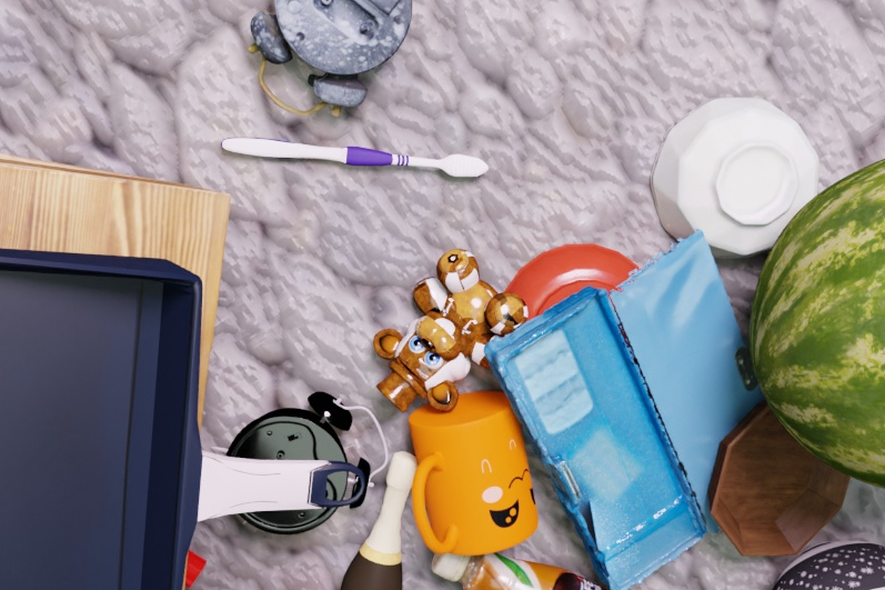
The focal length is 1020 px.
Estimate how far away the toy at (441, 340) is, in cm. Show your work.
Edge pixels: (487, 283), (389, 400)
Real size ≈ 10.8 cm
Size in the image = √((487 − 389)² + (400 − 283)²) = 153 px
Distance from the camera = focal length × real size ÷ size in the image = 1020 × 10.8 ÷ 153 = 72.0 cm
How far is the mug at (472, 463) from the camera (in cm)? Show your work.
Edge pixels: (472, 391), (472, 556)
Real size ≈ 11.6 cm
Size in the image = 556 − 391 = 165 px
Distance from the camera = focal length × real size ÷ size in the image = 1020 × 11.6 ÷ 165 = 71.7 cm
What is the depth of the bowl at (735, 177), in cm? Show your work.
Edge pixels: (652, 177), (819, 177)
Real size ≈ 11.5 cm
Size in the image = 819 − 652 = 167 px
Distance from the camera = focal length × real size ÷ size in the image = 1020 × 11.5 ÷ 167 = 70.2 cm
